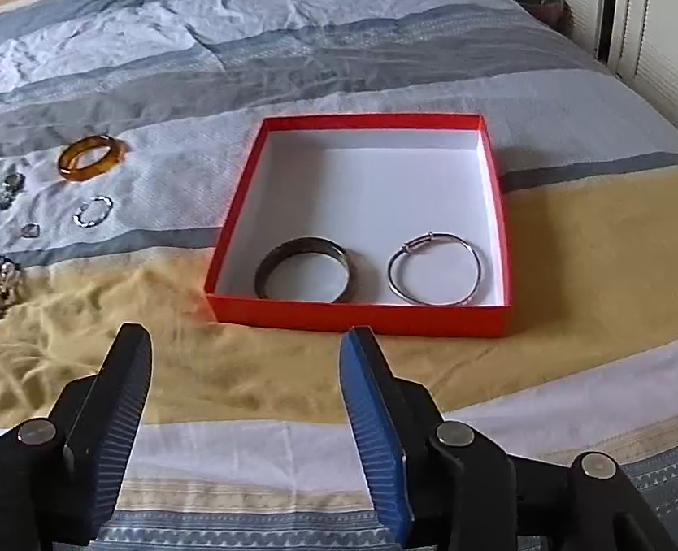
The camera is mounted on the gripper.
The surface at (26, 472) appears at a camera distance of 6 centimeters.
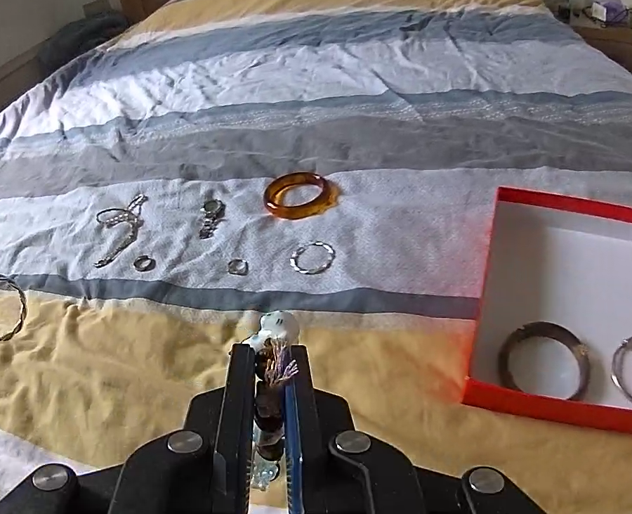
The surface at (24, 275) appears at a camera distance of 44 centimeters.
